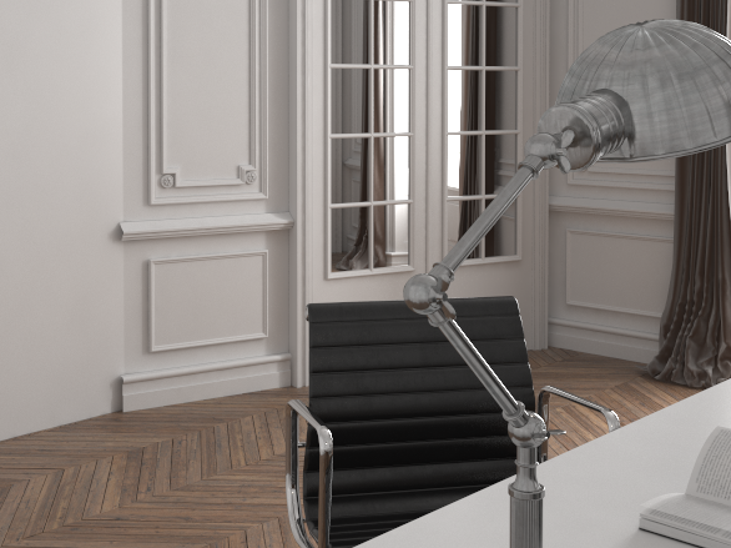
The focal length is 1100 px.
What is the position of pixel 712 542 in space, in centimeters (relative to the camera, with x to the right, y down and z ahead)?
(47, 36, 158)

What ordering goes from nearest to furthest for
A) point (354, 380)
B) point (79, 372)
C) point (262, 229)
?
point (354, 380) < point (79, 372) < point (262, 229)

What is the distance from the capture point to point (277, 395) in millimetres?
5131

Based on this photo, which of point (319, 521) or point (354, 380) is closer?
point (319, 521)

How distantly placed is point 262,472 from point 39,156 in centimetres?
153

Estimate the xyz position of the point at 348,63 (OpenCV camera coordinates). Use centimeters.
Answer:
(-8, -100, 520)

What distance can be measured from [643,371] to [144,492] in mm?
2786

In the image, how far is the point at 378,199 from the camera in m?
5.41

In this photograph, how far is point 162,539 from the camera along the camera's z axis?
138 inches

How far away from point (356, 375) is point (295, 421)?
0.16 meters

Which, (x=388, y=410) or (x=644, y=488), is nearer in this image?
(x=644, y=488)

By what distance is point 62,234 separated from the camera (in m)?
4.50

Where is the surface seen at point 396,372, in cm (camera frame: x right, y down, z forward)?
(6, 20, 238)

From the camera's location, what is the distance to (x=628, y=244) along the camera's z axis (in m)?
5.82

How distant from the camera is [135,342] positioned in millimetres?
4848

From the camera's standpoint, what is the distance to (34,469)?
4089 millimetres

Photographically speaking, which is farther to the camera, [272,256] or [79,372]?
[272,256]

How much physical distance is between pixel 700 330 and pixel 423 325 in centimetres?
338

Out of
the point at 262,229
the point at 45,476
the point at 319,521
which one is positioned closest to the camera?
the point at 319,521

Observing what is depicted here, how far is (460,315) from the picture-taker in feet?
8.00

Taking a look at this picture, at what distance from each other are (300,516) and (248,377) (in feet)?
9.29

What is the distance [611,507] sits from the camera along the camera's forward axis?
5.71 ft

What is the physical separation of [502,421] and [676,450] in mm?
490
